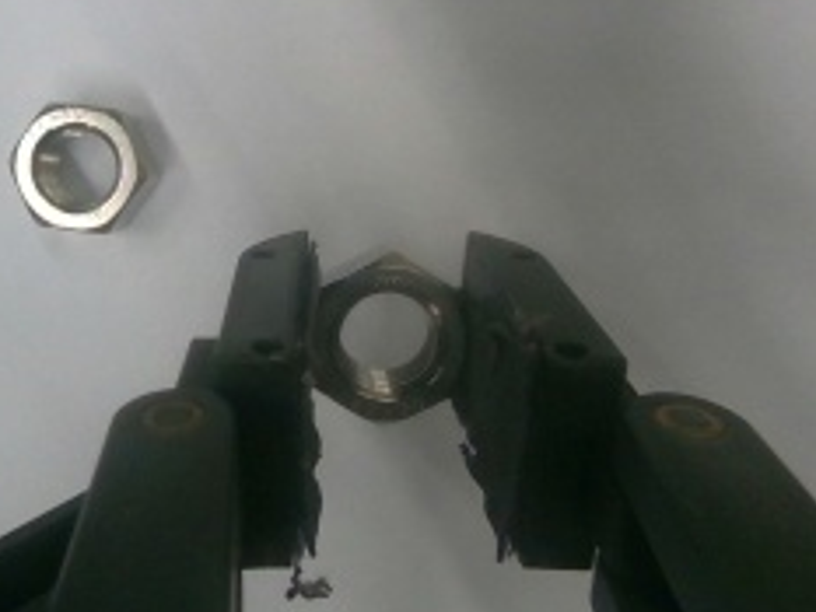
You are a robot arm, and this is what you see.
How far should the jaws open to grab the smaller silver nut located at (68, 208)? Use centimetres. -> 2.3 cm
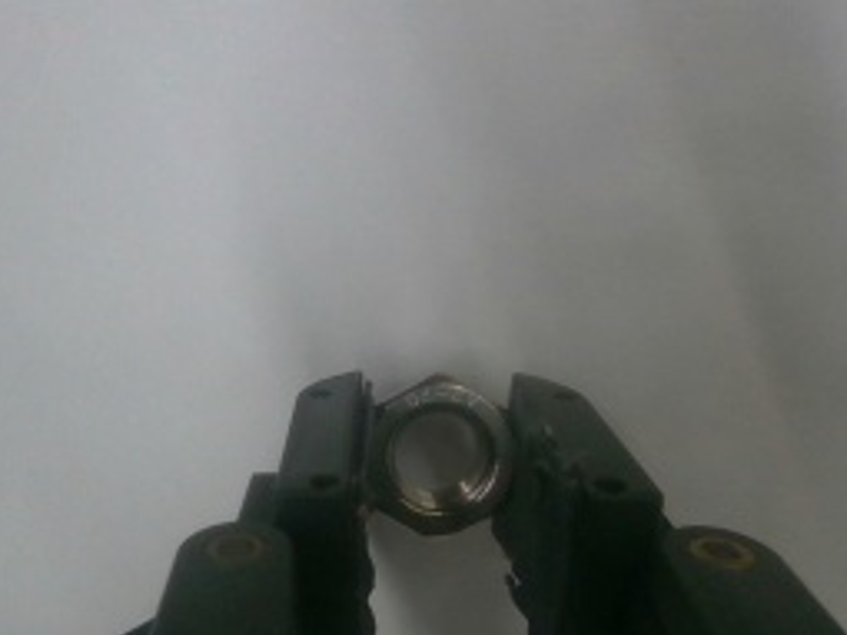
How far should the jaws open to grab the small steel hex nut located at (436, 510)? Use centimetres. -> 1.7 cm
